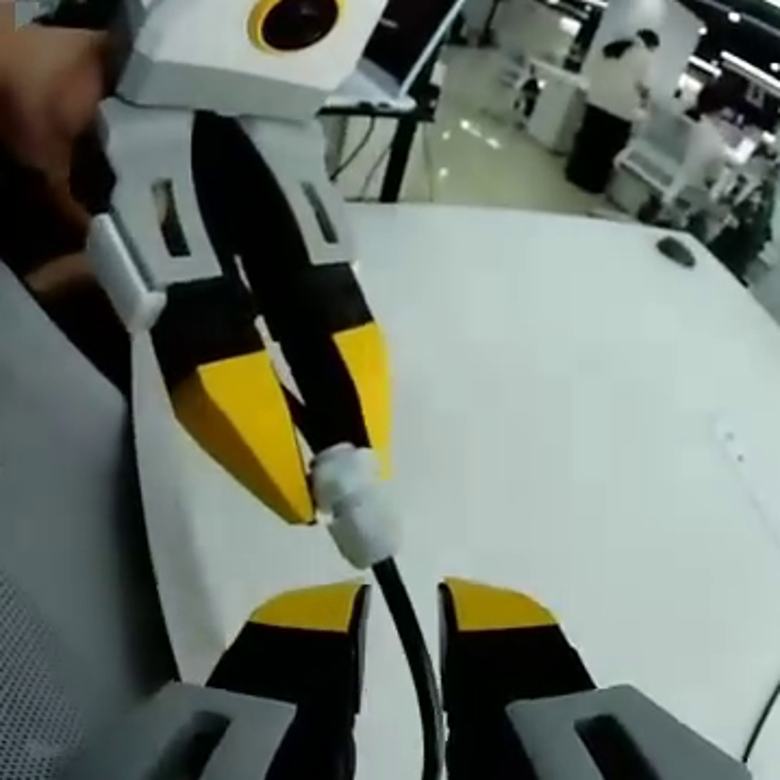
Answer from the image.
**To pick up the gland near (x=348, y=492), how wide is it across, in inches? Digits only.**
0.7

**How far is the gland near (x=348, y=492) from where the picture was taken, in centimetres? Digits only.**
11.1

